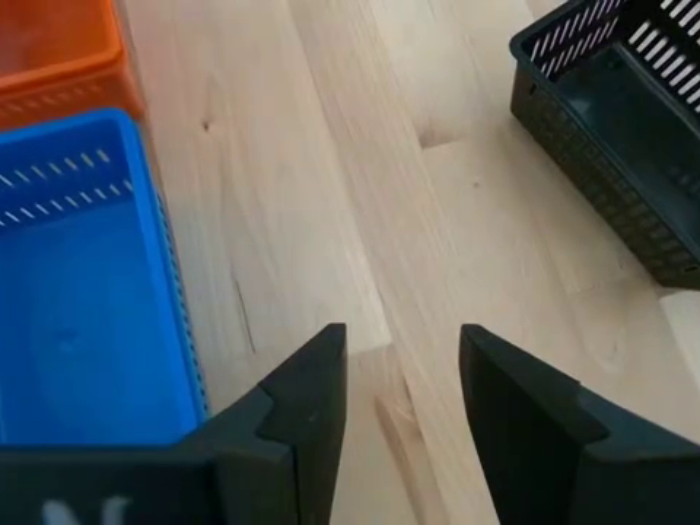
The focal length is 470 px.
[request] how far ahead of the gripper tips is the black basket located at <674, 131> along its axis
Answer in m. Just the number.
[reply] 0.188
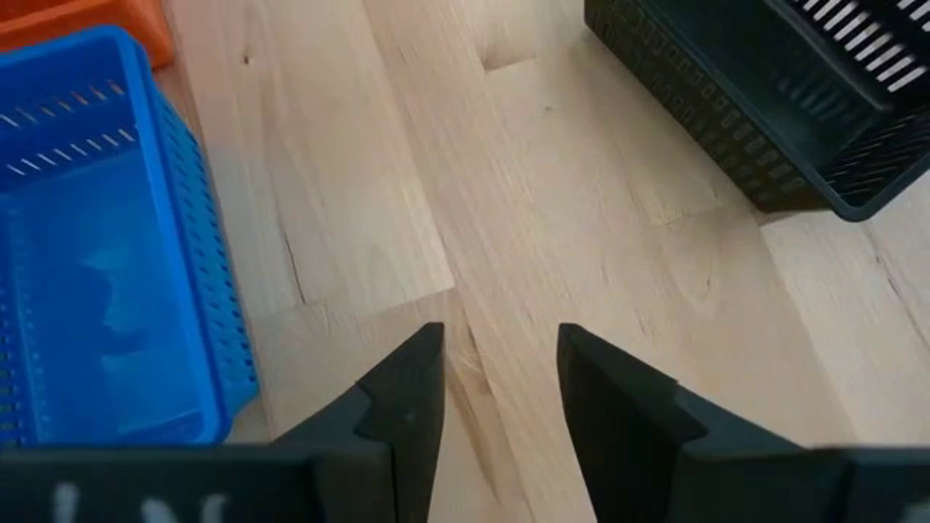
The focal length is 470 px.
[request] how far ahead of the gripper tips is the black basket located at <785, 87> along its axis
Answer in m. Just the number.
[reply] 0.151
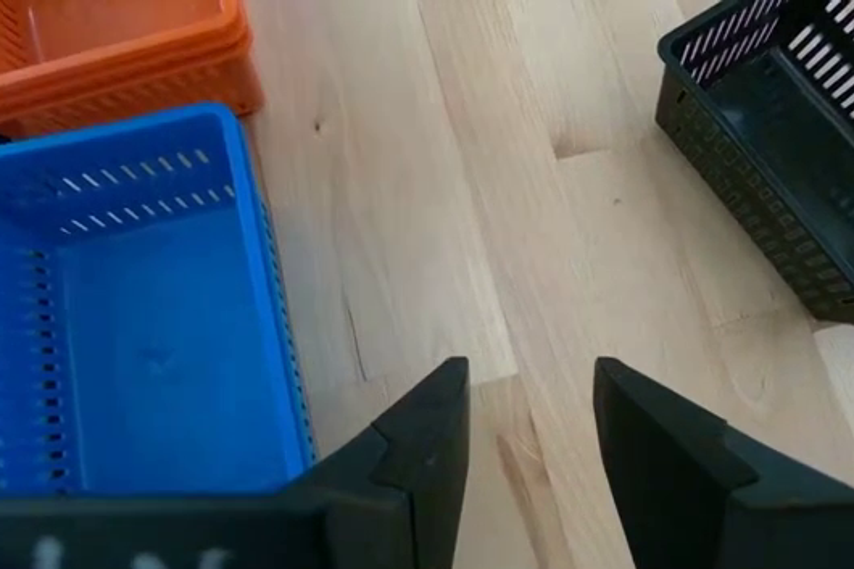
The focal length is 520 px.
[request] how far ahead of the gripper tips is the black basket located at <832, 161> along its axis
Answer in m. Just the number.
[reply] 0.183
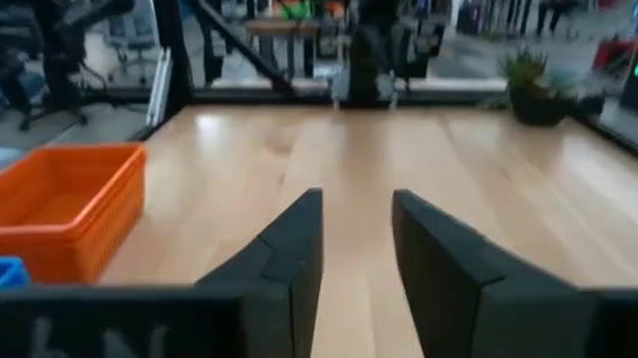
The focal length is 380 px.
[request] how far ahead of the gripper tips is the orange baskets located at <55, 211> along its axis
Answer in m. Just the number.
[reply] 0.248
